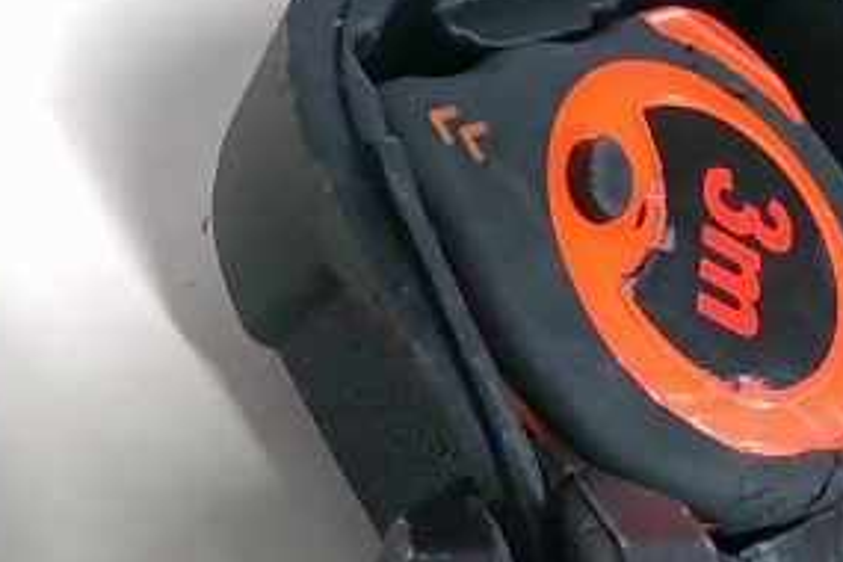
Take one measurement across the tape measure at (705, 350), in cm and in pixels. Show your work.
Real size: about 5.3 cm
Edges: (571, 42), (781, 522)
Size in the image = sqrt((781 - 571)^2 + (522 - 42)^2) = 524 px
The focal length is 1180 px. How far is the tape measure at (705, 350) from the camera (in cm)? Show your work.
Distance from the camera = focal length * real size / size in the image = 1180 * 5.3 / 524 = 11.9 cm
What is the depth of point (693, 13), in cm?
13.4
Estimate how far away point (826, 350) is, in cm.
12.1
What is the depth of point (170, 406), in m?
0.124
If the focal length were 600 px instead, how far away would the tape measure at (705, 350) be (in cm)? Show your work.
Distance from the camera = focal length * real size / size in the image = 600 * 5.3 / 524 = 6.1 cm
